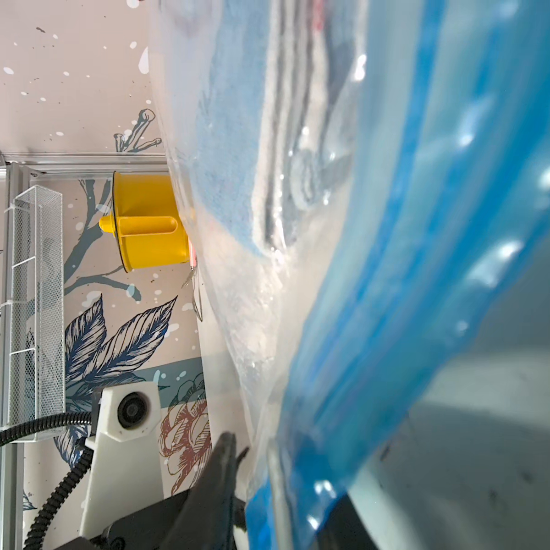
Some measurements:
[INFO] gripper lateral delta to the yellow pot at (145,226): 19.4 cm to the left.
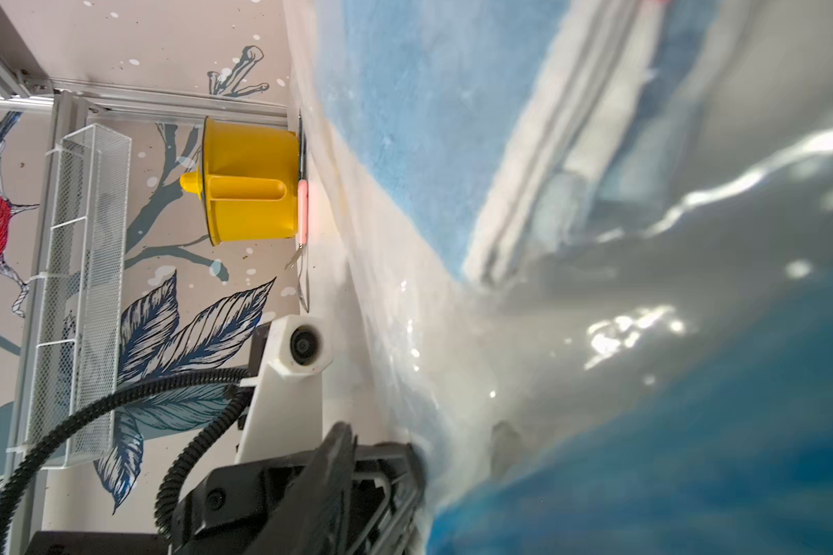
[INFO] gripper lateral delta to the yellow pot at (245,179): 21.8 cm to the left.
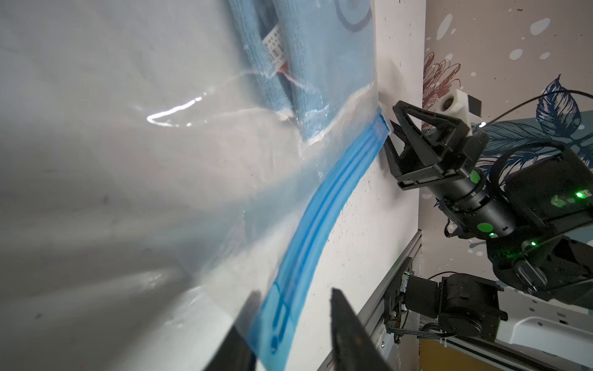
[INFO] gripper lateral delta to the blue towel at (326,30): 2.1 cm to the right.
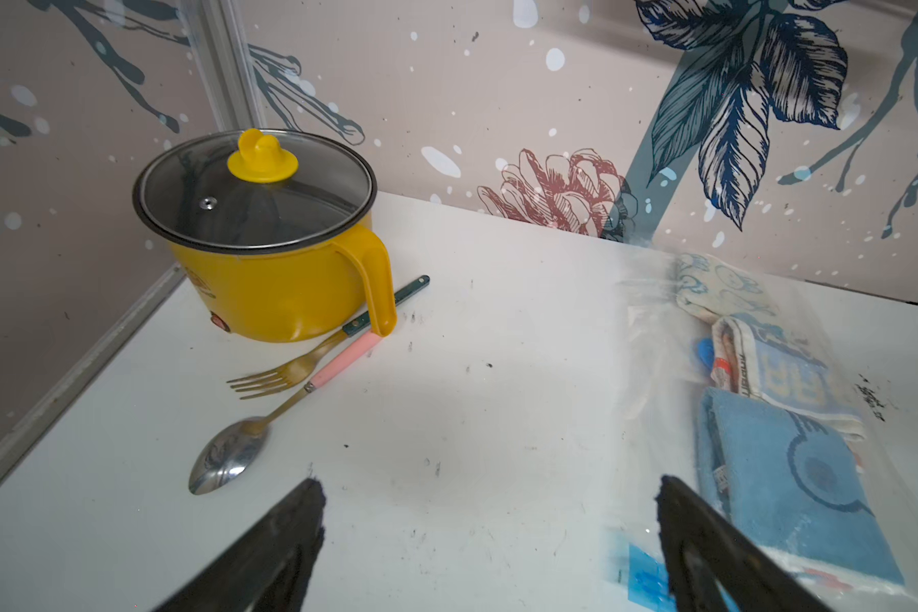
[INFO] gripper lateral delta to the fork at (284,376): 18.3 cm to the left.
